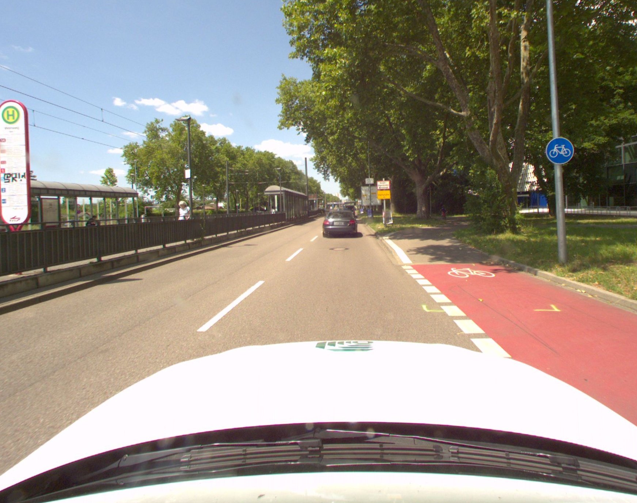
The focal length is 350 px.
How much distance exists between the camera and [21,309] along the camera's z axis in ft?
19.4

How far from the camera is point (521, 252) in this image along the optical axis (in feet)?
31.4

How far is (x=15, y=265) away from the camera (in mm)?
6558

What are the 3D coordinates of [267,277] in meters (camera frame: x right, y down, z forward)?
(-1.13, 0.55, 8.11)

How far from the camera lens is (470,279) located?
730 centimetres

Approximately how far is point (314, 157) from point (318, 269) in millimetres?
58621

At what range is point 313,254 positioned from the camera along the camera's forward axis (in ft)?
39.0

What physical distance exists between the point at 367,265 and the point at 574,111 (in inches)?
459

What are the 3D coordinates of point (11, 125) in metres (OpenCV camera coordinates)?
(-5.62, -2.29, 6.61)

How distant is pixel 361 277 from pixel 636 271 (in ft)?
16.8

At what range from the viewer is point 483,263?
941 centimetres

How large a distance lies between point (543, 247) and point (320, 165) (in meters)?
60.4

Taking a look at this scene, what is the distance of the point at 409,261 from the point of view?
10.2 meters

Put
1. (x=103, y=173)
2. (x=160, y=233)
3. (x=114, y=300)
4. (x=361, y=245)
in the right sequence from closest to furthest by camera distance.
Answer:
1. (x=114, y=300)
2. (x=160, y=233)
3. (x=361, y=245)
4. (x=103, y=173)

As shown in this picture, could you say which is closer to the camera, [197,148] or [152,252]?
[152,252]

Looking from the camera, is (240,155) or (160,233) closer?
(160,233)

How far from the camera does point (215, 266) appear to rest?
9.65 meters

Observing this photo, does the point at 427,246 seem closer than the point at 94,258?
No

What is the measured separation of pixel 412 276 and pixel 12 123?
831 cm

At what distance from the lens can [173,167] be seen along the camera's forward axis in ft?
183

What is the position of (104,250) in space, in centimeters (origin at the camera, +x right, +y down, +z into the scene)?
(-505, -6, 878)

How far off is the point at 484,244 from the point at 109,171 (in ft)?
181

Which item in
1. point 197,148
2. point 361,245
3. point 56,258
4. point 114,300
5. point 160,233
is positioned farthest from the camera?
point 197,148
